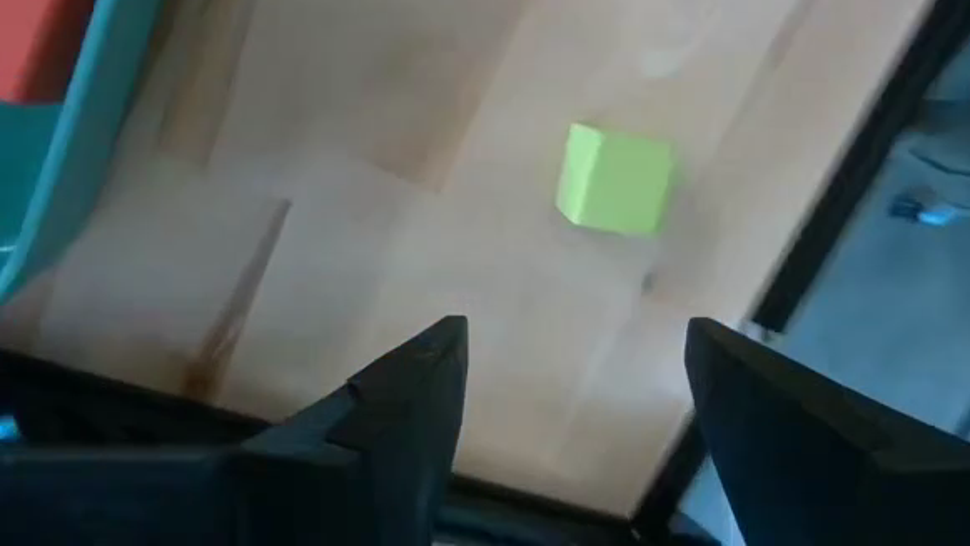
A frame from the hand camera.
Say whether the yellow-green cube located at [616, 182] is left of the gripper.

No.

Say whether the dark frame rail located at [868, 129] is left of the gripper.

No.

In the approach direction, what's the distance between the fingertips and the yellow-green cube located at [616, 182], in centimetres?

Looks like 7.1 centimetres.

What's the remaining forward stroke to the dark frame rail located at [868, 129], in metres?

0.126 metres ahead.

